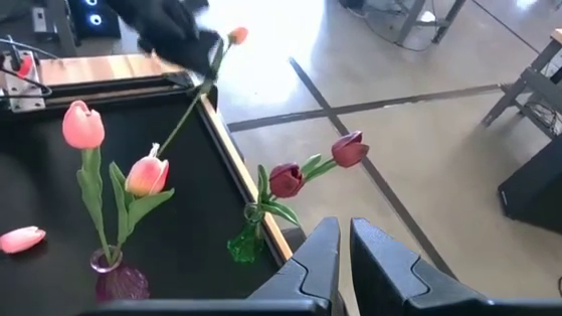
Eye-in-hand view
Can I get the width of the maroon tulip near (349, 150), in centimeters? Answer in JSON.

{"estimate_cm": 4.0}

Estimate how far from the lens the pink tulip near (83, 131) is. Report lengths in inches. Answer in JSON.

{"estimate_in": 11.9}

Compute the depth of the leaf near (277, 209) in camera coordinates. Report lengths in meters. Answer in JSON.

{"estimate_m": 0.400}

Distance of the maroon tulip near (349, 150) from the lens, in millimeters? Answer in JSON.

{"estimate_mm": 398}

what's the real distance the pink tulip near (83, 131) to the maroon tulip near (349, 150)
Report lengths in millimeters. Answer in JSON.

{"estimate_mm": 272}

